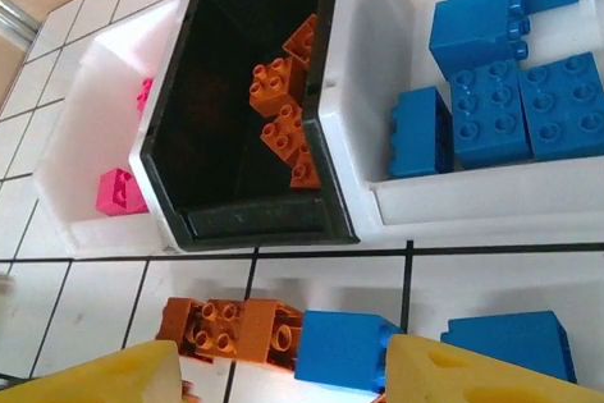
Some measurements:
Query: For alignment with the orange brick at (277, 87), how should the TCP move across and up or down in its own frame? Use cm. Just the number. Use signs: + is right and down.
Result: [0.2, 2.3]
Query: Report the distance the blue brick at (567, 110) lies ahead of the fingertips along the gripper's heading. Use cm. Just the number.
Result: 14.2
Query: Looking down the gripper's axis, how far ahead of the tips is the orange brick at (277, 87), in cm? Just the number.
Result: 25.9
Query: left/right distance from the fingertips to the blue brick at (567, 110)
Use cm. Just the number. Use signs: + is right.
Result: 12.8
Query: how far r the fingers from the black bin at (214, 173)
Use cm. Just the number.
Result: 24.5
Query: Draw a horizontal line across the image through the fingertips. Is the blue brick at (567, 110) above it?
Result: Yes.
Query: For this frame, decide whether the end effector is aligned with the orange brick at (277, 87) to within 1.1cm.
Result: No.
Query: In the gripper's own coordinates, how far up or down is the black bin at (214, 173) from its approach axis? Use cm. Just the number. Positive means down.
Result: 7.2
